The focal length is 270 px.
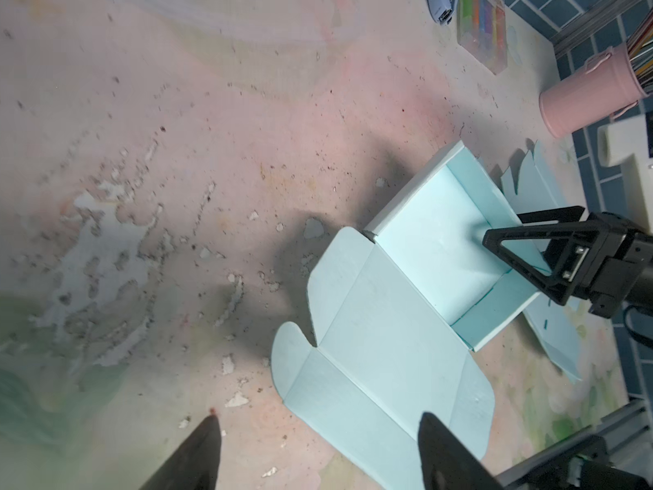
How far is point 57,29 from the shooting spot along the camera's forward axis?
0.189 meters

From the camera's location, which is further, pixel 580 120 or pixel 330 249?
pixel 580 120

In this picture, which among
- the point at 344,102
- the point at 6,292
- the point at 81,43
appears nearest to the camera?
the point at 6,292

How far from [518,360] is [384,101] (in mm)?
353

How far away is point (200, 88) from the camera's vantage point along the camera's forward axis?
0.229m

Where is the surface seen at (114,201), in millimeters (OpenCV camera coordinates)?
(-142, -26, 180)

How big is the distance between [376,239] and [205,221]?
0.141 metres

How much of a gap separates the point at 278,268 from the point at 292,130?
125 mm

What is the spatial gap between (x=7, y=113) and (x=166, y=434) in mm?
208

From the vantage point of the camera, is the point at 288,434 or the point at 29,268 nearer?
the point at 29,268

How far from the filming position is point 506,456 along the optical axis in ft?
1.026

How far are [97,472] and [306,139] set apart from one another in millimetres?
274

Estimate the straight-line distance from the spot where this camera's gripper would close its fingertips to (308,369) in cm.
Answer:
7.3

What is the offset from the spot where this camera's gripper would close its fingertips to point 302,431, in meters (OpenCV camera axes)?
(-0.015, 0.079, 0.116)

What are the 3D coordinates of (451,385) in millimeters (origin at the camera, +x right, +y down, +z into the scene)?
(108, 114, 233)

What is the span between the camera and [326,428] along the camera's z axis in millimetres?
152

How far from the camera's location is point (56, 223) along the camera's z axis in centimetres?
16.3

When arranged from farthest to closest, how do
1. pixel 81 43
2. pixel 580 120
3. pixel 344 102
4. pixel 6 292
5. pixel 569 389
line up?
1. pixel 580 120
2. pixel 569 389
3. pixel 344 102
4. pixel 81 43
5. pixel 6 292

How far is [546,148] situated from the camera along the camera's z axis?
540mm

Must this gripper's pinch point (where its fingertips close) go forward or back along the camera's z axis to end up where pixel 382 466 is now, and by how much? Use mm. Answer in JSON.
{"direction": "forward", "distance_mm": 75}

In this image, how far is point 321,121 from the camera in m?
0.285

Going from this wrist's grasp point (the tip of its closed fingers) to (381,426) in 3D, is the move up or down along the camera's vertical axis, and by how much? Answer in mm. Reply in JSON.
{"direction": "down", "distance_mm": 56}

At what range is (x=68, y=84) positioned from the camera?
0.605ft

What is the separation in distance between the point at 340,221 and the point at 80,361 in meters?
0.213

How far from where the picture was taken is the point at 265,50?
271mm

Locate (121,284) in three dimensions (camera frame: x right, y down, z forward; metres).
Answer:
(-0.133, 0.024, 0.171)
